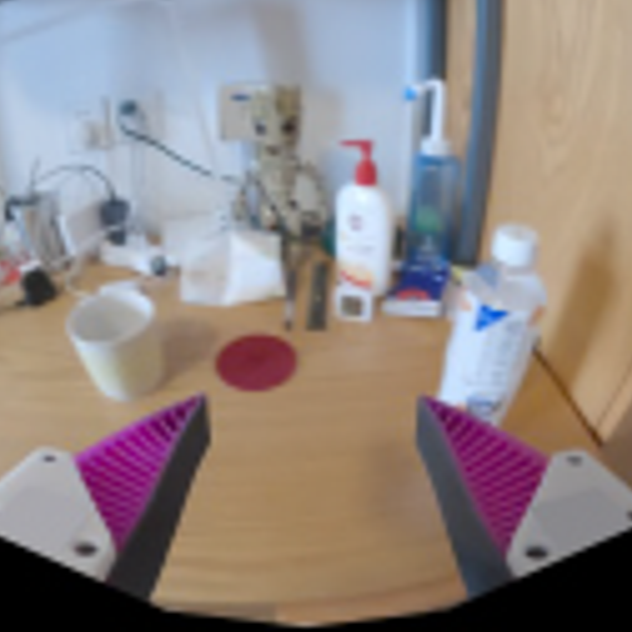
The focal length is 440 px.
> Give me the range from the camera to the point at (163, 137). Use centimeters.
62.2
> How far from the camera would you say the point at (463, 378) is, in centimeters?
30.3
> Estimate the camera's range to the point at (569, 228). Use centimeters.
37.8
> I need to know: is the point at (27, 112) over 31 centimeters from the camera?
yes
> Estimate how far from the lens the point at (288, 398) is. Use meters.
0.426
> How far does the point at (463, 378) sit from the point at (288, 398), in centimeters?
18.4
